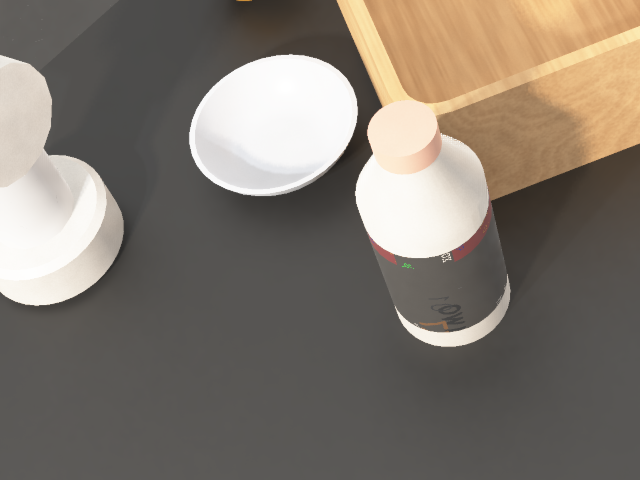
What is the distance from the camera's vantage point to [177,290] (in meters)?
0.724

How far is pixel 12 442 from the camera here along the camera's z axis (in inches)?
27.42

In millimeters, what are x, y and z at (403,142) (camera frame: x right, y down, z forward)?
(35, -41, 562)

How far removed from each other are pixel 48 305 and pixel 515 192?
0.263m

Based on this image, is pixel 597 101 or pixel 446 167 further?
pixel 597 101

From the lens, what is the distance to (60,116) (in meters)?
0.814

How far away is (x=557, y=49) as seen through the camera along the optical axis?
2.456 ft

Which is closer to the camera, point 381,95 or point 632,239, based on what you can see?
point 632,239

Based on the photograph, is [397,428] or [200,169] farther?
[200,169]

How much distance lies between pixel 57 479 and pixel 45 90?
0.643 ft

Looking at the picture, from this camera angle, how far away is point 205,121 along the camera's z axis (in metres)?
0.757

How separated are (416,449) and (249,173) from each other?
0.196m

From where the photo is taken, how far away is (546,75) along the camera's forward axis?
0.640 metres

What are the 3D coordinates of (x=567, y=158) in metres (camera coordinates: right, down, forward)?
(0.129, -0.043, 0.698)

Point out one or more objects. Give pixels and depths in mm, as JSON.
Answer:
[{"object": "bottle", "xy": [432, 227], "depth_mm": 583}]

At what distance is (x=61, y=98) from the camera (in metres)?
0.822

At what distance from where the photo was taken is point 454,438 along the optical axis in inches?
25.19

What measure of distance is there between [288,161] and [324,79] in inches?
2.02
